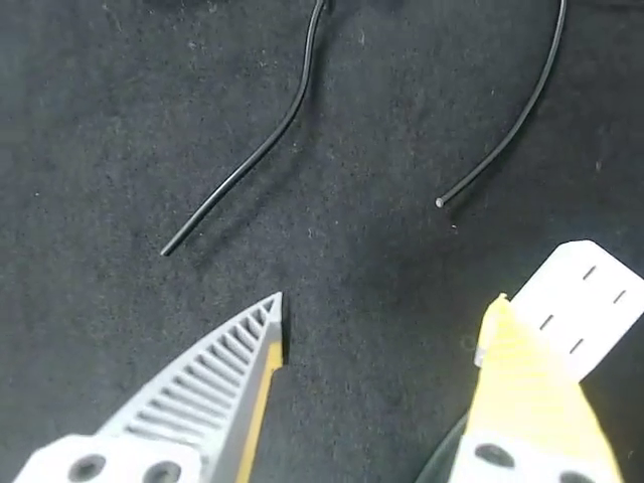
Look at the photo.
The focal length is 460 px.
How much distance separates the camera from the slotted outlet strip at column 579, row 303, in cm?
15.2 cm

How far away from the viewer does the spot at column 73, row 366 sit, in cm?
18.3 cm

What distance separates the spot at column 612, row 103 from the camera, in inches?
7.0 in

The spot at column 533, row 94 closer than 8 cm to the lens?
no

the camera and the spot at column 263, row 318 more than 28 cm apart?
no

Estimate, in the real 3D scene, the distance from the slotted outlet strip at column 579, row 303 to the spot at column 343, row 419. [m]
0.091 m

